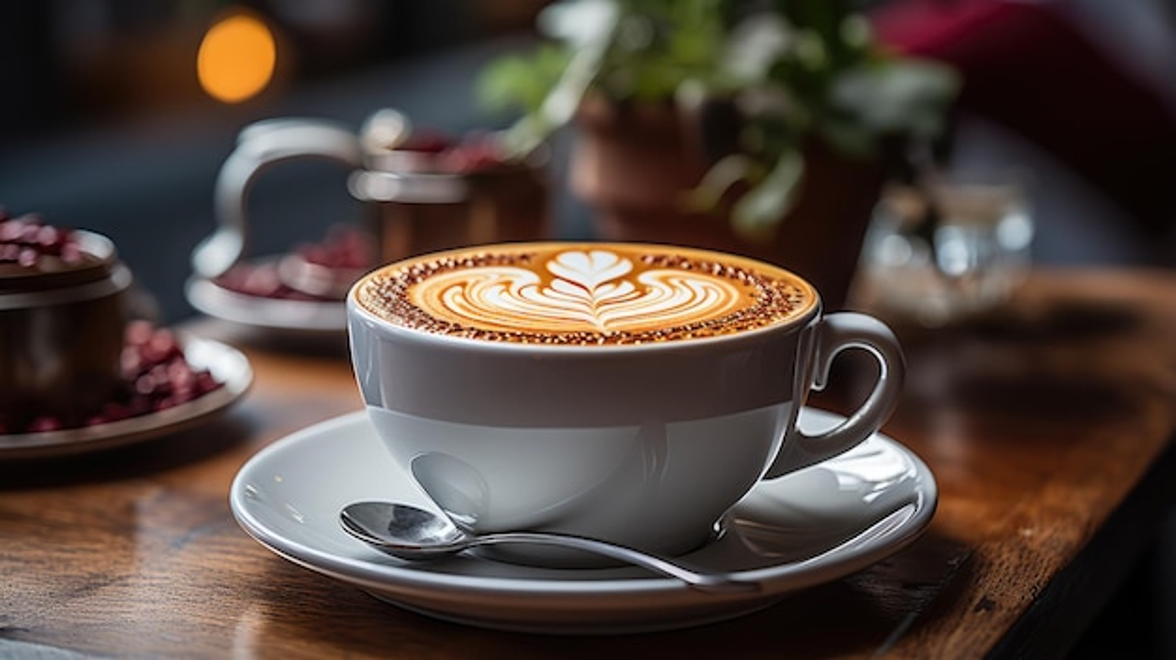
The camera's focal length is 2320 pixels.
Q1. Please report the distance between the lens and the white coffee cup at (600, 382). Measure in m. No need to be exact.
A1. Somewhere near 0.52 m.

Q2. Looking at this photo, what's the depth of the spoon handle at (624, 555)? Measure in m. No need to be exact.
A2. It's roughly 0.51 m from the lens.

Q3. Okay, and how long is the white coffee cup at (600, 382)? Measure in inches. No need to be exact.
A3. I make the white coffee cup at (600, 382) about 5 in.

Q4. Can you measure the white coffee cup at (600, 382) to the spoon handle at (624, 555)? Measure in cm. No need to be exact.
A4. I'd say 4 cm.

